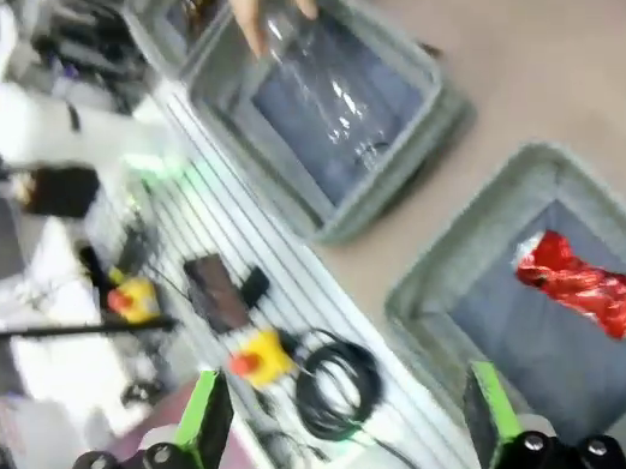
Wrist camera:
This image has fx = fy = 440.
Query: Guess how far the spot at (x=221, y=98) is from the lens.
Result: Its depth is about 57.4 cm.
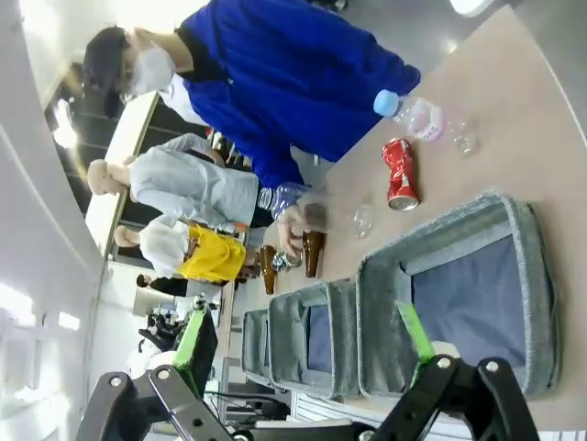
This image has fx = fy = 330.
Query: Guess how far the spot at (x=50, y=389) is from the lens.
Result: Its depth is about 276.3 cm.
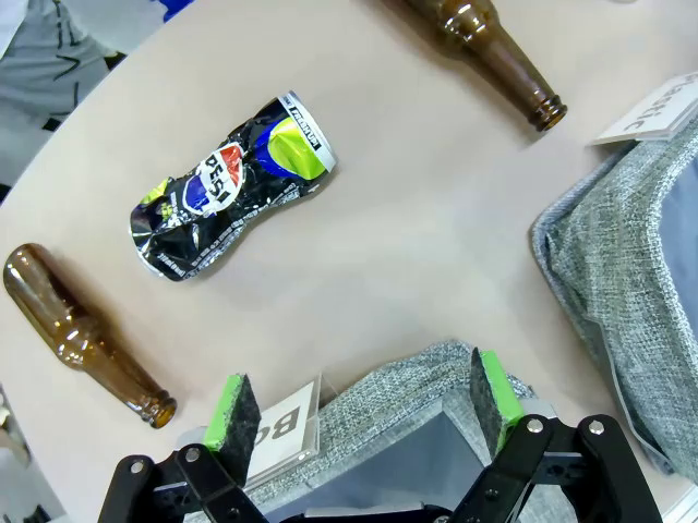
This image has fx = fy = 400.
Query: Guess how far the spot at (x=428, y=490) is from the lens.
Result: Its depth is about 21.9 cm.
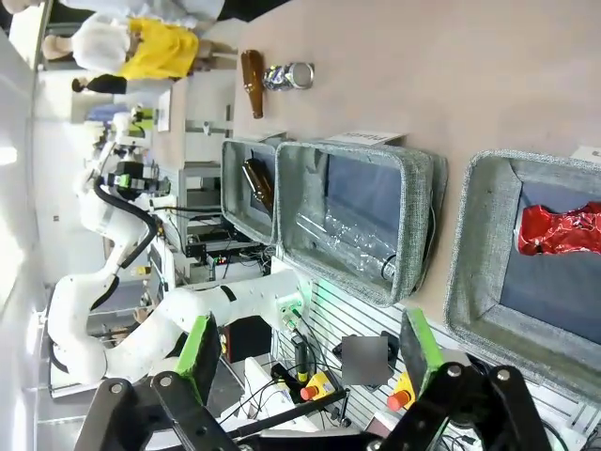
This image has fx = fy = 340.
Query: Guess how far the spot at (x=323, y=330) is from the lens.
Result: Its depth is about 96.3 cm.
